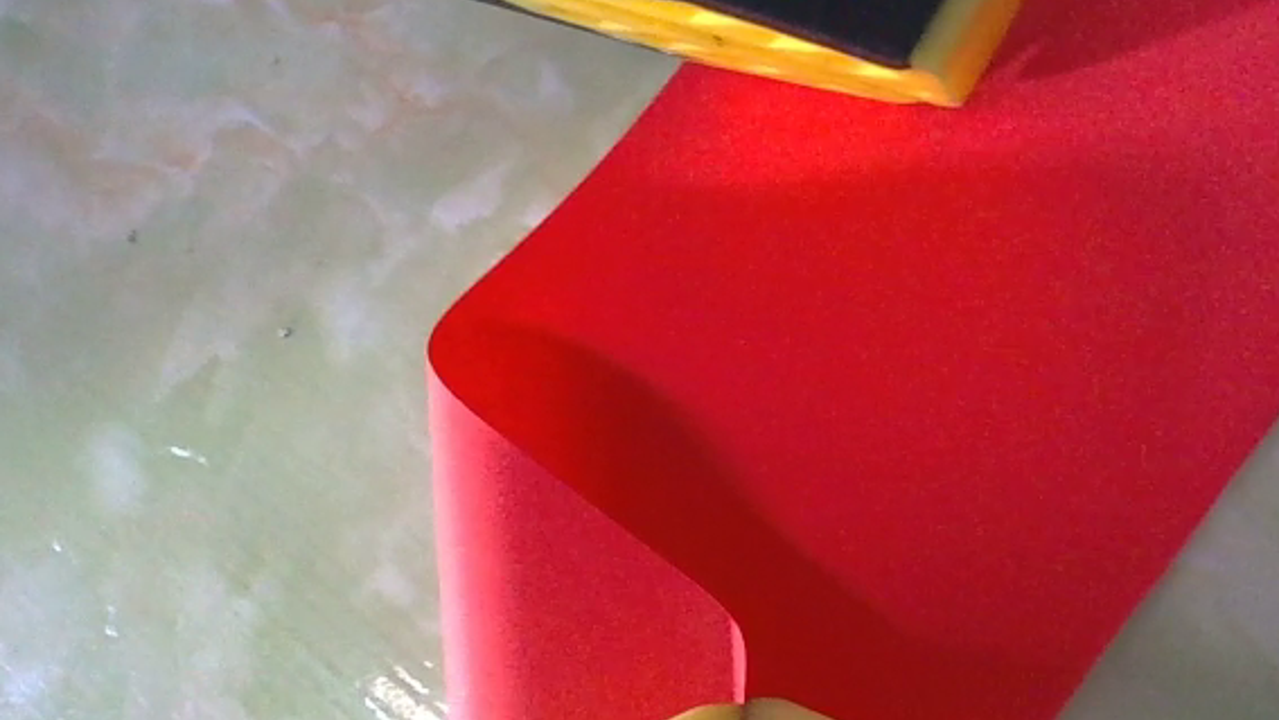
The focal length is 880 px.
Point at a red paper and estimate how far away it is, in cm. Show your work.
Location: (910, 378)
Opposite edges: (623, 140), (1174, 553)
Apparent size = √((1174 - 623)² + (553 - 140)²) = 689 px
Real size ≈ 9.8 cm
Distance = focal length · real size / apparent size = 880 · 9.8 / 689 = 12.5 cm
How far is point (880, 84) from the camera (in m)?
0.102
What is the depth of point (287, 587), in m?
0.139
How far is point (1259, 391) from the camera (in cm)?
10.7
